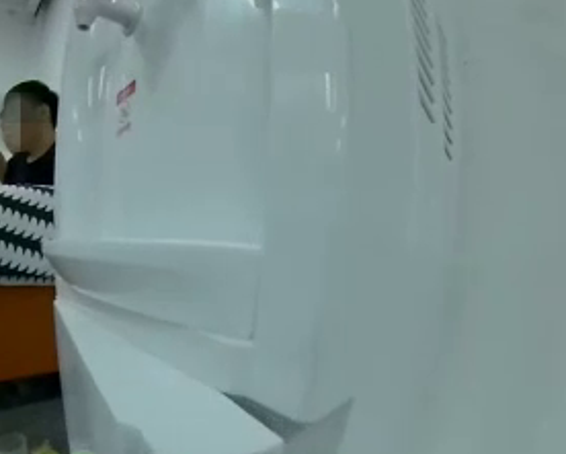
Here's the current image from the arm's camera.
the point at (x=255, y=403) depth from viewpoint: 9.9 cm
est. distance the point at (x=269, y=329) to the point at (x=249, y=222): 5.9 cm
range to the point at (x=269, y=329): 10.3 cm
distance camera to the point at (x=119, y=72): 25.0 cm
nearer the camera, the point at (x=230, y=167) or the point at (x=189, y=259): the point at (x=189, y=259)
